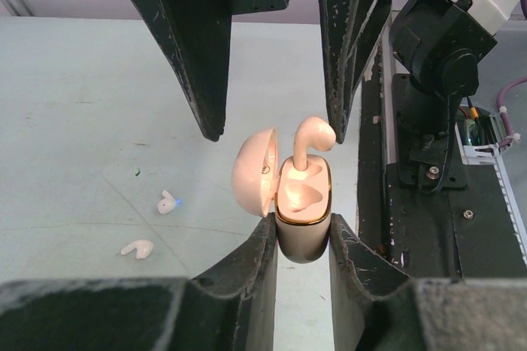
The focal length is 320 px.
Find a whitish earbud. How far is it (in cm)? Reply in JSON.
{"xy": [315, 135], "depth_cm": 14.5}
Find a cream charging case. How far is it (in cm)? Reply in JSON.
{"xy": [299, 189], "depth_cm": 13.4}
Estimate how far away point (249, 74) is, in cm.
48.7
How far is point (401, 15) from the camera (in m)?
0.313
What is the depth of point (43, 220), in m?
0.334
